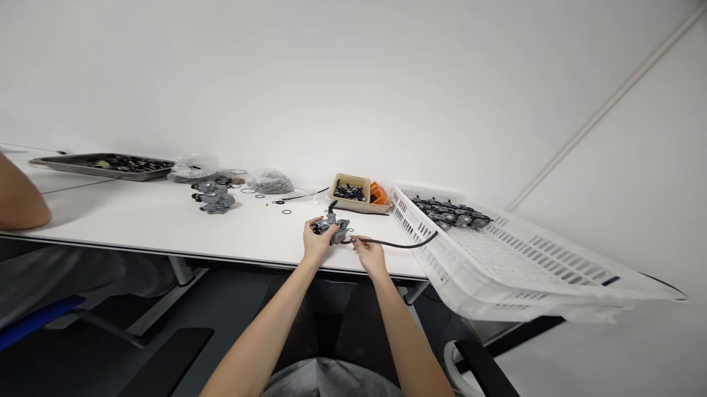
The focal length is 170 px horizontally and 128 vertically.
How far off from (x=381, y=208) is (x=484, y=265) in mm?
386

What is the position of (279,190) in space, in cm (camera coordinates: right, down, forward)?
(-30.1, -3.9, 70.3)

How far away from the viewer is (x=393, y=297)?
12.43 inches

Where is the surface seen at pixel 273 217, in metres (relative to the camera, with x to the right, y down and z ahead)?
(-0.263, 0.090, 0.569)

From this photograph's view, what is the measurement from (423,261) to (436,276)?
0.194 ft

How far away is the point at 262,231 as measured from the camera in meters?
0.559

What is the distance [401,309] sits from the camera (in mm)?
306

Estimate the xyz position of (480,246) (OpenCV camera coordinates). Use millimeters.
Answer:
(451, 227, 603)

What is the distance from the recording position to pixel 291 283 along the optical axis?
305 mm

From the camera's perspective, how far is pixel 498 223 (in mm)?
695

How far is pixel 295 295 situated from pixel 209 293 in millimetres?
1071

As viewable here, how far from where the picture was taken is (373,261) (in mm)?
361

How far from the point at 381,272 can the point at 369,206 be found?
1.161ft

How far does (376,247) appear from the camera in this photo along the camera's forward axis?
38.3 cm

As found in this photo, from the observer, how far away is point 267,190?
2.217ft

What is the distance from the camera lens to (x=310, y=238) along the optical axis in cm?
37.3

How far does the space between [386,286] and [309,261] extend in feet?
0.533
